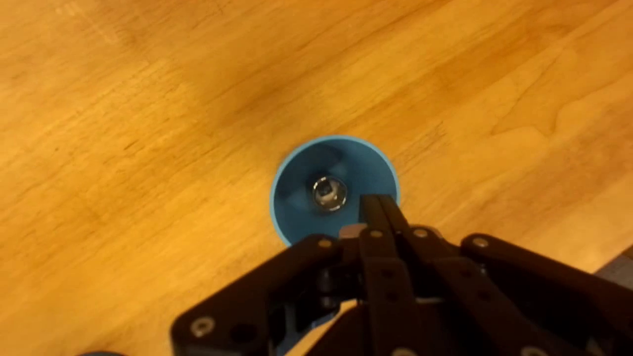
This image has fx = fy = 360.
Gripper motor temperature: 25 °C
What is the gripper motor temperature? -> 25 °C
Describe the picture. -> A blue cup with a small shiny object inside is on a wooden surface, with a dark gripper in front of it.
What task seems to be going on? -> Handling a cup with a gripper
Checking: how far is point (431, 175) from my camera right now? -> around 31.0 cm
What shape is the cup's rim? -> Round
